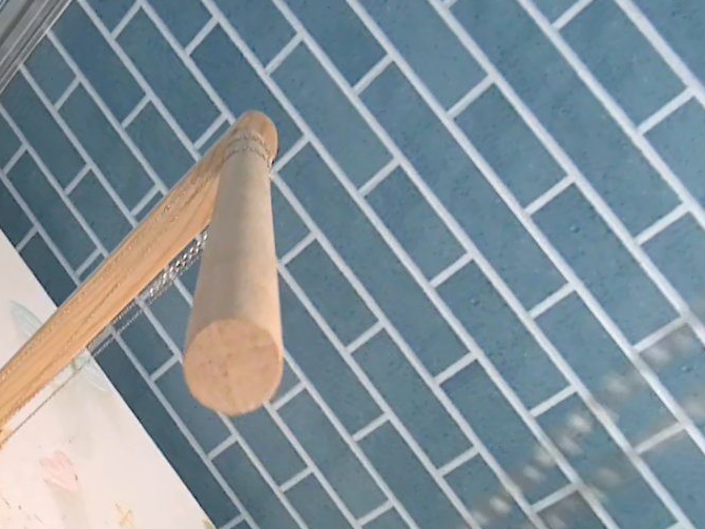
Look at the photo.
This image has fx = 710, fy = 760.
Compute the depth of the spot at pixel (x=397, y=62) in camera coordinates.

About 63 cm from the camera.

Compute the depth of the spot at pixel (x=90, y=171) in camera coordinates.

About 66 cm from the camera.

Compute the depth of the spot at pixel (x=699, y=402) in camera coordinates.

About 63 cm from the camera.

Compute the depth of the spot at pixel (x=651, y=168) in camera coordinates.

About 63 cm from the camera.

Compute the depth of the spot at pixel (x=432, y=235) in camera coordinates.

About 64 cm from the camera.

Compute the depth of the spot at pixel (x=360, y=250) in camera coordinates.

About 64 cm from the camera.

